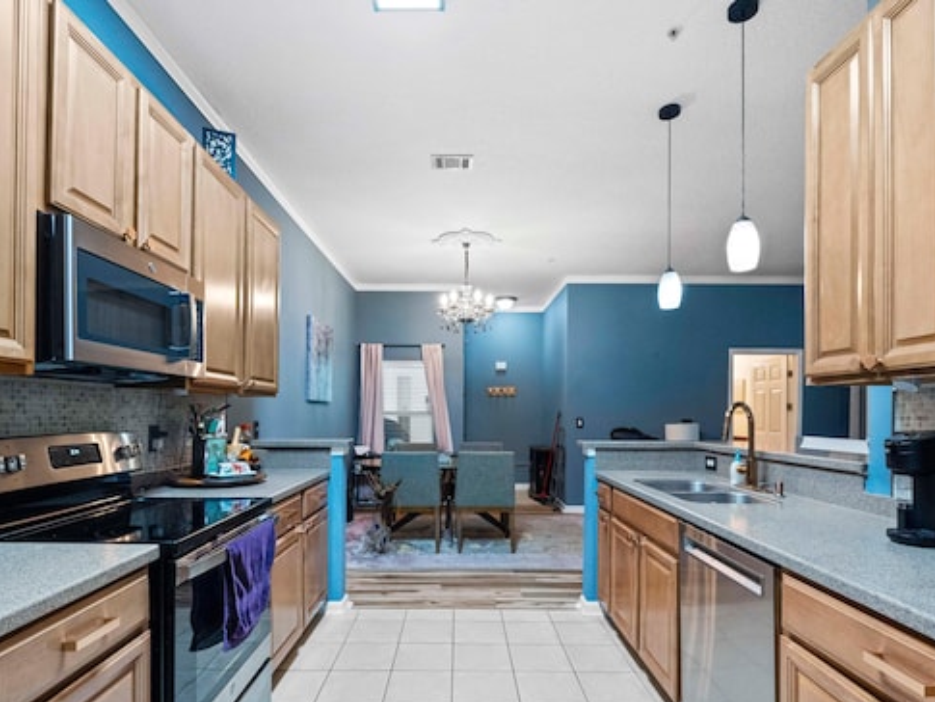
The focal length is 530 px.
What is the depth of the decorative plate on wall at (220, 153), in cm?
267.6
